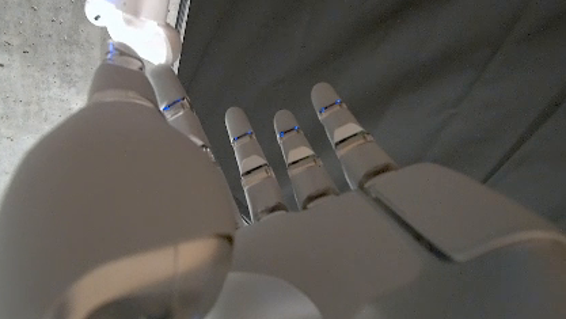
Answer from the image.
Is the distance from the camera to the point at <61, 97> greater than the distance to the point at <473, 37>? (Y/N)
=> Y.
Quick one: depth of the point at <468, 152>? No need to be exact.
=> 506 mm.
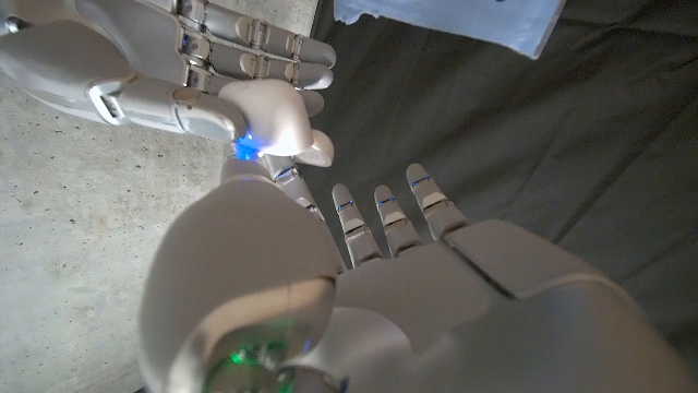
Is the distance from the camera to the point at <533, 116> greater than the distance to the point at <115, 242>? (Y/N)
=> N.
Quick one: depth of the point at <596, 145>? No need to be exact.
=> 369 mm.
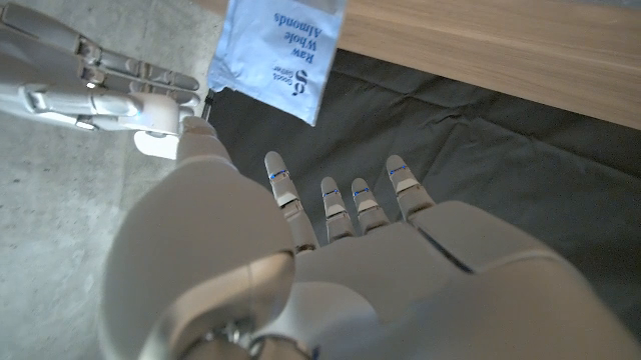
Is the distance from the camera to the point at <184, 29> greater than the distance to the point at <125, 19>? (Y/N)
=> Y.
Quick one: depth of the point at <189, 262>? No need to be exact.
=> 42 mm.
